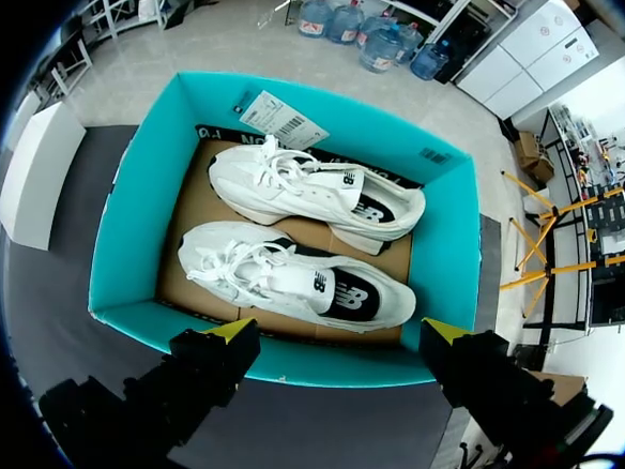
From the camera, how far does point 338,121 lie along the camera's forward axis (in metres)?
0.25

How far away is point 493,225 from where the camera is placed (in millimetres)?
424

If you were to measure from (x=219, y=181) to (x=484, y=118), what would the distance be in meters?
2.74

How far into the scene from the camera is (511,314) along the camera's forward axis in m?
1.26

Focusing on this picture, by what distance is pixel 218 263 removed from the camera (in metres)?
0.21

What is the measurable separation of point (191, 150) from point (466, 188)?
408 mm

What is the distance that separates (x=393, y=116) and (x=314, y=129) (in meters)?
0.10

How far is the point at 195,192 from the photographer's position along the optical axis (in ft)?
1.03

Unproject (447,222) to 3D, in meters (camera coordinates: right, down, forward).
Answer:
(0.184, -0.018, 0.269)

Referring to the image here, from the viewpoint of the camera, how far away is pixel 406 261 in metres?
0.34

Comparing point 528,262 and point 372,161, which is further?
point 528,262

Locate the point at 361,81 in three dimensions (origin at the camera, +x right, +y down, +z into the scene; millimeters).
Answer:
(338, -1193, 1431)

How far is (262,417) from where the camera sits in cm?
26.4

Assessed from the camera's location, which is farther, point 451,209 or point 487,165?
point 487,165

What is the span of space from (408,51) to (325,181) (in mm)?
2306

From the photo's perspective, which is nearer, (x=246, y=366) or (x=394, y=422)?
(x=246, y=366)

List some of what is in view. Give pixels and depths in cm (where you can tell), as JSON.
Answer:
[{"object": "teal shoebox", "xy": [132, 223]}, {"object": "paper tag", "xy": [277, 118], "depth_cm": 26.3}]

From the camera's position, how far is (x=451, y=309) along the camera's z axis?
0.23 metres
